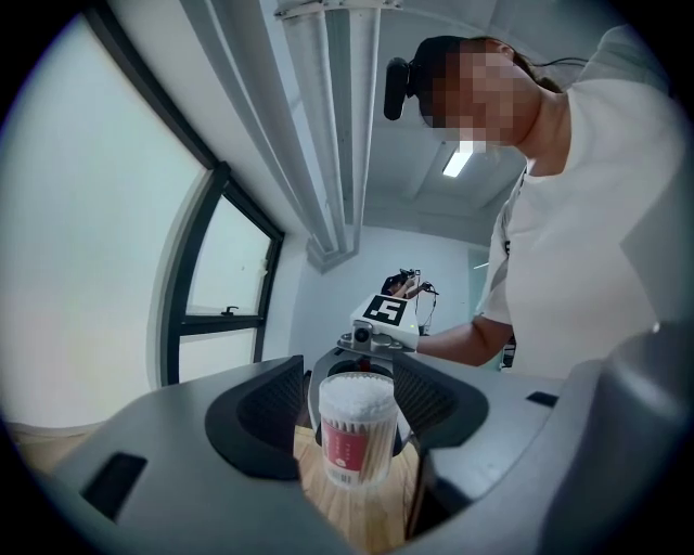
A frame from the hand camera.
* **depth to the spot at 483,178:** 202 centimeters
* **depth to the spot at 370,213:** 277 centimeters
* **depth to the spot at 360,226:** 176 centimeters
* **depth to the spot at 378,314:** 21 centimeters
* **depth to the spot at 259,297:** 140 centimeters
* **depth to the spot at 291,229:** 151 centimeters
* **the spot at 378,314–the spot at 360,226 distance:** 166 centimeters
